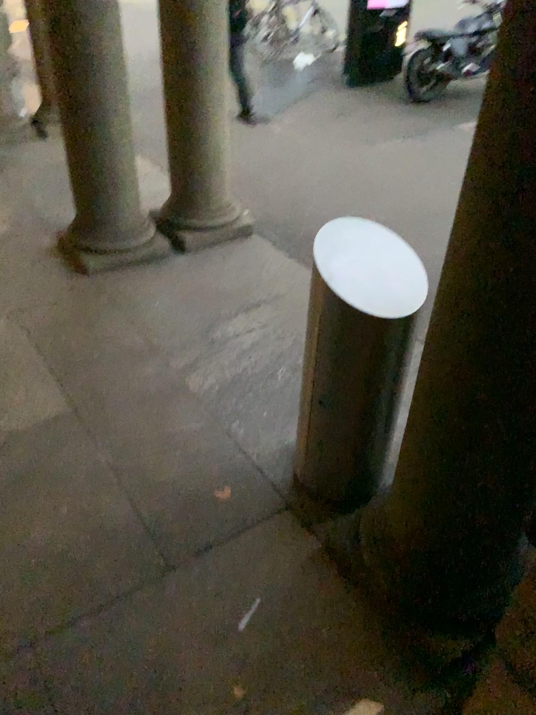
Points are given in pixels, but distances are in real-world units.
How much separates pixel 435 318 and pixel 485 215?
34cm

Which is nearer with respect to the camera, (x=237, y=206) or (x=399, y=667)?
(x=399, y=667)

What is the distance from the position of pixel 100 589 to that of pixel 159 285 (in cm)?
209

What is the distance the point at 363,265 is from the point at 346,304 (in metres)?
0.17

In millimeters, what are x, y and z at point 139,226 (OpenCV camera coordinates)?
(-841, -816, 3902)

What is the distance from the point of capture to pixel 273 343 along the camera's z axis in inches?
127

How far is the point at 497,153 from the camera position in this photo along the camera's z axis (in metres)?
1.17

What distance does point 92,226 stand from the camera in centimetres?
379

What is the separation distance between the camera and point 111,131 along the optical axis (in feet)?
11.5

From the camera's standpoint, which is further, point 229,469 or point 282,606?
point 229,469

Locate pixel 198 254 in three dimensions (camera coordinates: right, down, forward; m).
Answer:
(-0.47, -0.66, 4.06)

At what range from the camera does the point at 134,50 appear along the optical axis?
3.34 meters

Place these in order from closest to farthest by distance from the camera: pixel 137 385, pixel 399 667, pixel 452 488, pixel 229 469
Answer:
pixel 452 488 → pixel 399 667 → pixel 229 469 → pixel 137 385

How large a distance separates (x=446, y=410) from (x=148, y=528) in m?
1.24

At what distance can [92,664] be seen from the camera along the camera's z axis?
5.87 ft

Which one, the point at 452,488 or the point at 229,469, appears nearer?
the point at 452,488

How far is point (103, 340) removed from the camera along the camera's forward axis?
10.4ft

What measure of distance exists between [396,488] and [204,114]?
112 inches

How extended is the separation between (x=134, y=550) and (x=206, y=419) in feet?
2.43

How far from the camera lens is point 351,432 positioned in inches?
83.5

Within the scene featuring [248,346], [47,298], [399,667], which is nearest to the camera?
[399,667]

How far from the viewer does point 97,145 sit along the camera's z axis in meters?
3.53

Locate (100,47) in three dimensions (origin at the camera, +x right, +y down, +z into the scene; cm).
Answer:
(-91, -165, 323)
